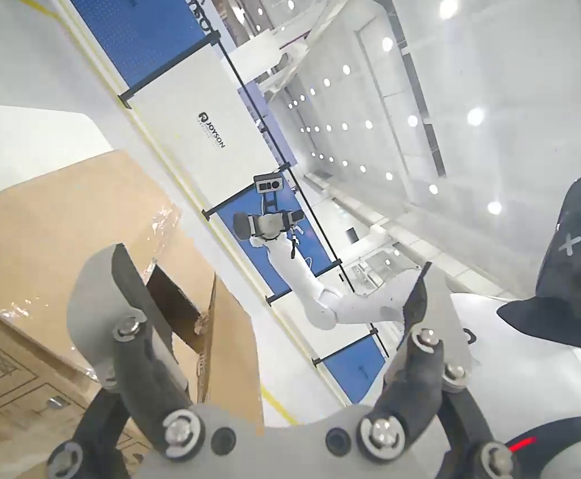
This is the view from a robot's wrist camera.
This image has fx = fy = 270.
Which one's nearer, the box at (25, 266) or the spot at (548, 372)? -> box at (25, 266)
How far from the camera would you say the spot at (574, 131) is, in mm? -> 3374
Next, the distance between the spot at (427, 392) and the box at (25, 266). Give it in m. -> 0.216
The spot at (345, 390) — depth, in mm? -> 3991
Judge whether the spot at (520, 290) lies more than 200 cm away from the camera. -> yes
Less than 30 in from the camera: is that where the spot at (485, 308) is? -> yes
